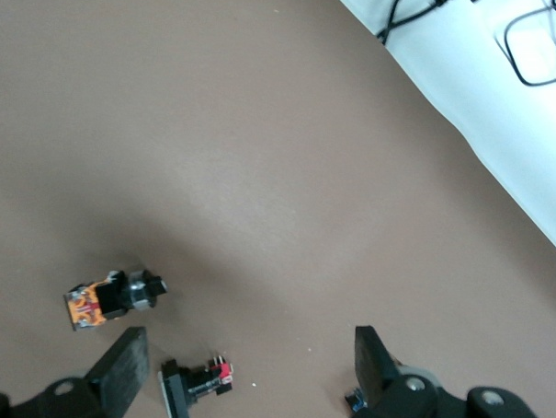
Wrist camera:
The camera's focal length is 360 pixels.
[request] Less than 20 cm between the lens and the spot at pixel (x=208, y=216)?
[reply] no
[request] Hey, which is nearer the camera, the spot at pixel (x=463, y=347) or the spot at pixel (x=154, y=219)?
[reply] the spot at pixel (x=154, y=219)
[request] The spot at pixel (x=217, y=383) is how far from the camera? Report lengths in centimeters.
[reply] ~32.8 cm
[request] Which is closer: the spot at pixel (x=370, y=296), the spot at pixel (x=0, y=170)?
[reply] the spot at pixel (x=0, y=170)
[request] How far away from the viewer does the spot at pixel (x=9, y=282) sit? Report lengths in centimeters.
[reply] ~30.2 cm
[request] In the actual world, the spot at pixel (x=9, y=282) is how far from the spot at pixel (x=217, y=383)? Report lengths in centimeters.
[reply] ~20.3 cm
[request] How far does the spot at pixel (x=154, y=219) sit from the spot at pixel (x=370, y=296)? Report lengths in centimeters.
[reply] ~23.7 cm
